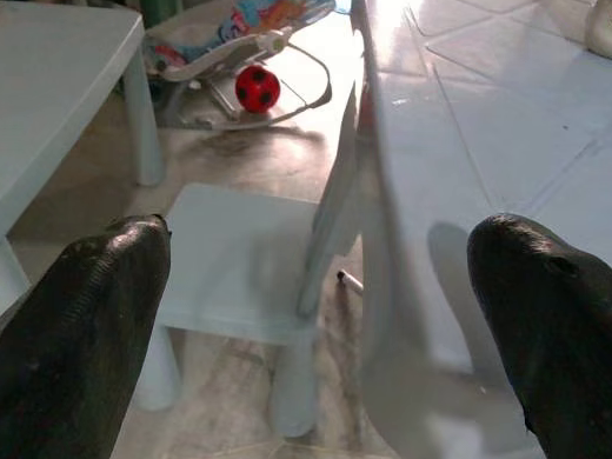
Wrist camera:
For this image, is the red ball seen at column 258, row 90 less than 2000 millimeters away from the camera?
Yes.

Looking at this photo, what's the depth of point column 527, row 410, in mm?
84

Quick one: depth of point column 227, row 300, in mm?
677

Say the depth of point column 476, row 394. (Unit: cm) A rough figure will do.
11

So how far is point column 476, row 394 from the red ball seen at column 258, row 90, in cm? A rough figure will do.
138

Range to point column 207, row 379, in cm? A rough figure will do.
88

